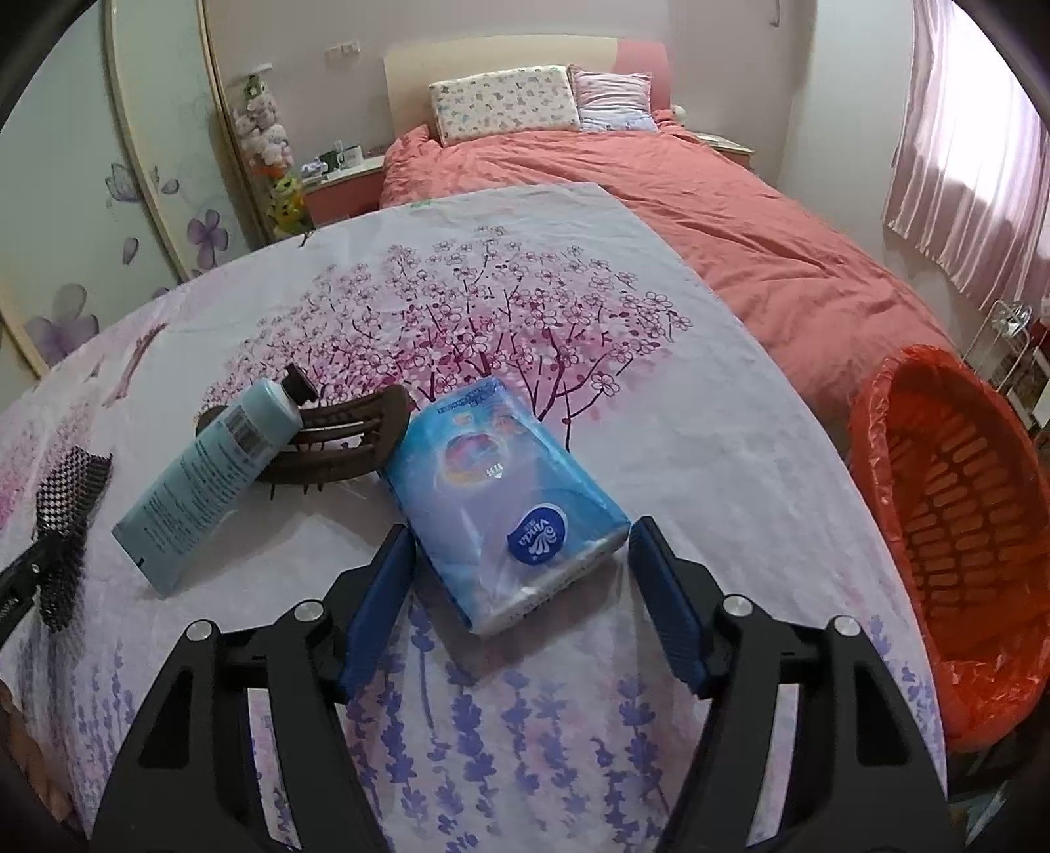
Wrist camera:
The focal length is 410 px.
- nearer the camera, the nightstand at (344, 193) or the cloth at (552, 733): the cloth
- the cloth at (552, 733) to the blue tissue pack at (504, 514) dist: 2.6 inches
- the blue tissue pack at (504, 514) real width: 2.0 inches
